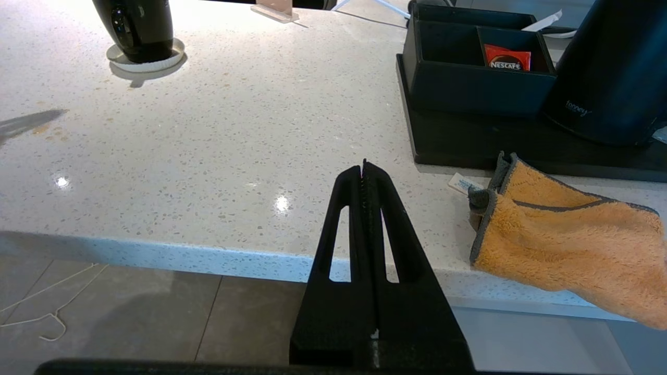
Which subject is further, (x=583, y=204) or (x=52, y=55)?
(x=52, y=55)

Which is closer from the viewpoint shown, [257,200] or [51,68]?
[257,200]

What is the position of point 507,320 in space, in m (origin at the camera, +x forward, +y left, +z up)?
(0.618, -0.323, -0.245)

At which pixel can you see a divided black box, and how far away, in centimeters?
[468, 78], 37.8 centimeters

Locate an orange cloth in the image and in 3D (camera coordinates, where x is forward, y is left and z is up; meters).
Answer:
(563, 240), at (0.249, -0.172, -0.039)

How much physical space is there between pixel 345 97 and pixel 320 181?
6.18 inches

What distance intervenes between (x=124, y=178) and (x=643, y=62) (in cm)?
51.7

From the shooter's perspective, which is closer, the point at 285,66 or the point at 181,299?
the point at 285,66

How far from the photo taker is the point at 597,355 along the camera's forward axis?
0.59 meters

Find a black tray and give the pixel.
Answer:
(520, 151)

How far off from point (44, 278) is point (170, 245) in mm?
1192

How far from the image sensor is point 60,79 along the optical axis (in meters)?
0.43

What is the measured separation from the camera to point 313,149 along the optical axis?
1.155 feet

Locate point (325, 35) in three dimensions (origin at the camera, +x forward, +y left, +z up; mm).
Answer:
(567, 14, 259)

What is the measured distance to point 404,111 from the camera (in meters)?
0.40

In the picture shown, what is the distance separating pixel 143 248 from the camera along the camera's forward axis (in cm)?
26.8

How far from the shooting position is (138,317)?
101.9 centimetres

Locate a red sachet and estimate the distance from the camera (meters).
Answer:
(506,58), 0.416 meters

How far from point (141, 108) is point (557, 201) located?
1.488 ft

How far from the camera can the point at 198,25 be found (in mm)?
577

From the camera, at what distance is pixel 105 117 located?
37.6 cm
